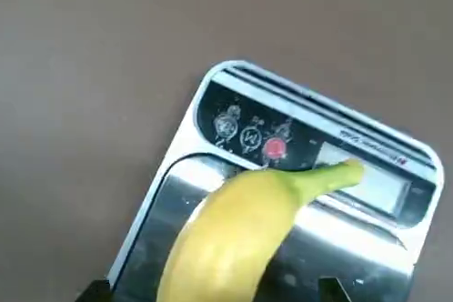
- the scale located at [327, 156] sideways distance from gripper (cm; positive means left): -5.9
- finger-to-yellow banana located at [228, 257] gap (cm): 2.4
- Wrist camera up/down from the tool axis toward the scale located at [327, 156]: up
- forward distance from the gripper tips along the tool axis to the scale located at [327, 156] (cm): 4.8
